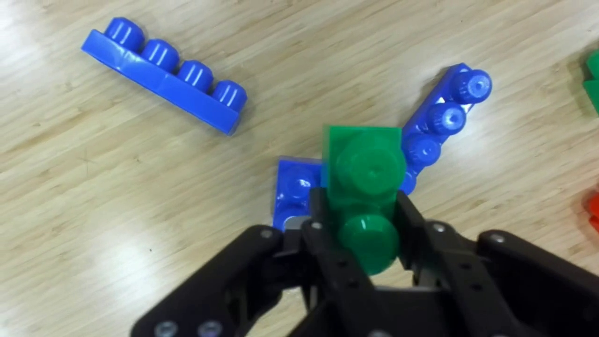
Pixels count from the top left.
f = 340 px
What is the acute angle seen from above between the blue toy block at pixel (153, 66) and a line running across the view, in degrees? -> Approx. 30 degrees
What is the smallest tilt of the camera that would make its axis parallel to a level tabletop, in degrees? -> Approx. 82 degrees
